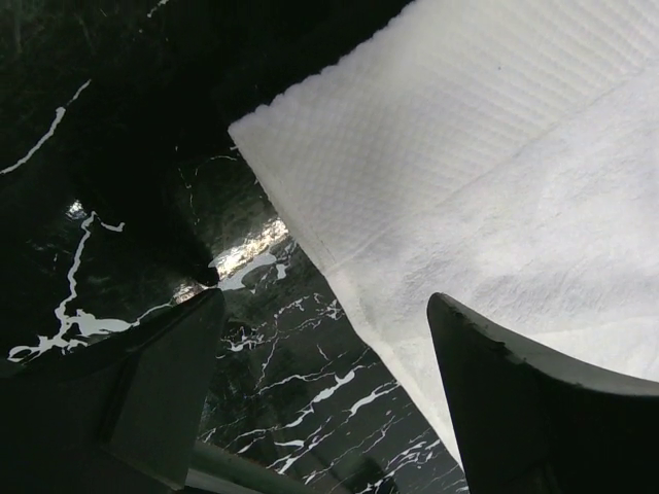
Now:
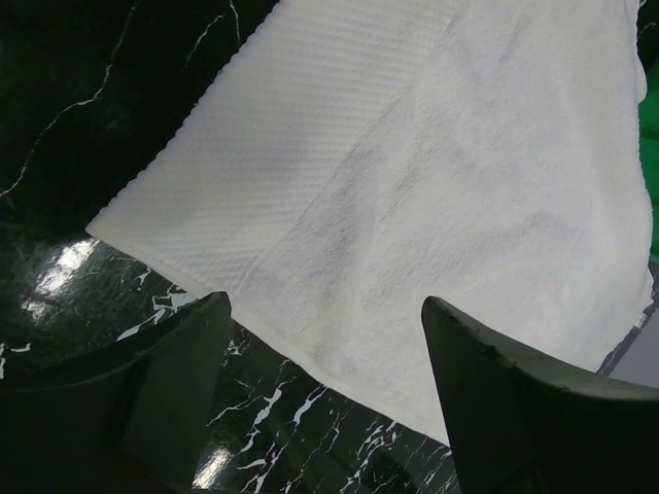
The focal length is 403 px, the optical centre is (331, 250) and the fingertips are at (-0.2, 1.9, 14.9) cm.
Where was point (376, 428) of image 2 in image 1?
[418, 443]
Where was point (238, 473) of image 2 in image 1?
[272, 448]
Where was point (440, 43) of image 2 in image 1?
out of view
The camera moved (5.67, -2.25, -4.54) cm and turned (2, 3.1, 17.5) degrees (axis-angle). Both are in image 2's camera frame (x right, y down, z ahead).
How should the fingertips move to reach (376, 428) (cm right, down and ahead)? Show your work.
Match in image 1: (418, 443)
Lens distortion: small
With the camera's turn undone = (418, 443) rotated by (-2, -3.1, -17.5) degrees = (453, 425)
Parallax in x = 453 - 376 = 77 px
Pixels from centre = 453 - 331 = 122 px
Depth = (focal length * move right - pixels from centre * move ahead) / parallax = (403 * 5.67 - 122 * (-4.54)) / 77 = (2285.01 - (-553.88)) / 77 = 2838.89 / 77 = 36.9 cm
Right of the camera = (x - centre x) * depth / focal length = (376 - 331) * 36.9 / 403 = 4.1 cm
Down from the camera = (y - centre y) * depth / focal length = (428 - 250) * 36.9 / 403 = 16.3 cm
From the fingertips = (right, down, depth) - fingertips = (4.1, 16.3, 36.9) - (-0.2, 1.9, 14.9) = (4.3, 14.4, 22.0) cm
Would the fingertips close on that exact spot? no
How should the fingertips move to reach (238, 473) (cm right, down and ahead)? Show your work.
Match in image 1: (272, 448)
Lens distortion: small
With the camera's turn undone = (272, 448) rotated by (-2, -3.1, -17.5) degrees = (315, 479)
Parallax in x = 315 - 238 = 77 px
Pixels from centre = 315 - 331 = -16 px
Depth = (focal length * move right - pixels from centre * move ahead) / parallax = (403 * 5.67 - (-16) * (-4.54)) / 77 = (2285.01 - 72.64) / 77 = 2212.37 / 77 = 28.7 cm
Right of the camera ~ -6.7 cm
Down from the camera ~ 16.1 cm
From the fingertips = (right, down, depth) - fingertips = (-6.7, 16.1, 28.7) - (-0.2, 1.9, 14.9) = (-6.5, 14.2, 13.8) cm
Would the fingertips close on that exact spot? no
